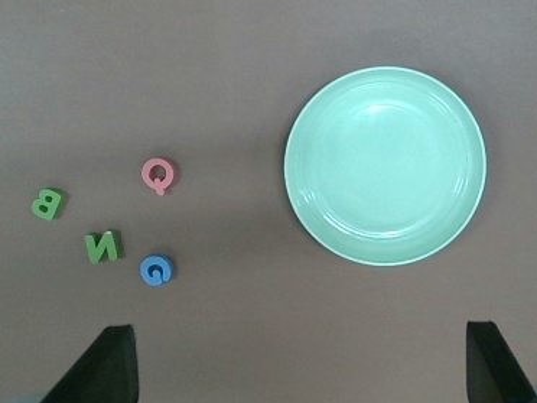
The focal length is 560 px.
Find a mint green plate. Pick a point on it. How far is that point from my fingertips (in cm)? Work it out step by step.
Where the fingertips would meet: pixel (301, 332), depth ≈ 16.4 cm
Mint green plate: pixel (384, 159), depth ≈ 57.0 cm
Forward = object depth - fingertip depth = 57.0 - 16.4 = 40.6 cm
Right of the fingertips ≈ 5.8 cm
Down from the fingertips ≈ -2.9 cm
Straight-line distance = √(forward² + right² + down²) = √(40.6² + 5.8² + (-2.9)²) = 41.1 cm
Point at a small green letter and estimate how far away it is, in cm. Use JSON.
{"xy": [48, 205], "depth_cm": 57.3}
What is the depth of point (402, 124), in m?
0.57
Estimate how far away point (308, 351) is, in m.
0.59
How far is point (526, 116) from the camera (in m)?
0.56
